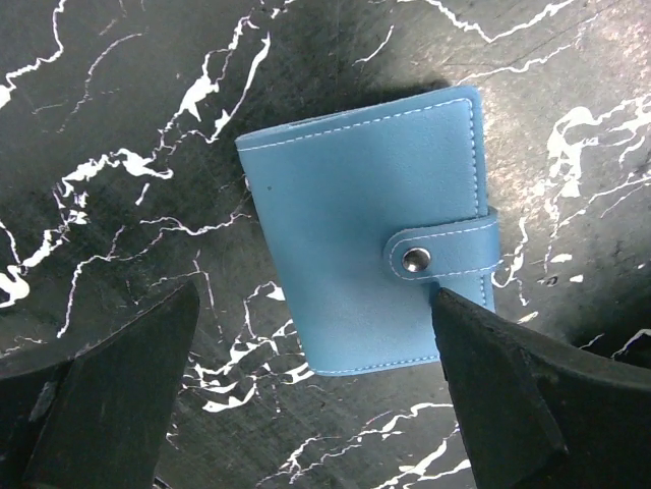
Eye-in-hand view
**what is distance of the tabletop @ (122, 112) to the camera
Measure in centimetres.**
The tabletop @ (122, 112) sits about 15.1 cm away.

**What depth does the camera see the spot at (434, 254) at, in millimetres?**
135 mm from the camera.

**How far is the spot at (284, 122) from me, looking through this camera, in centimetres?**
Looks like 14.5 cm.

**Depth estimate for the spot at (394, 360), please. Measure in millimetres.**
The spot at (394, 360) sits about 160 mm away.

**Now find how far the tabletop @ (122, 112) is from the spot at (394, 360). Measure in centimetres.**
About 14.3 cm apart.

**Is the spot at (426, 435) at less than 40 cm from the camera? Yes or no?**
Yes

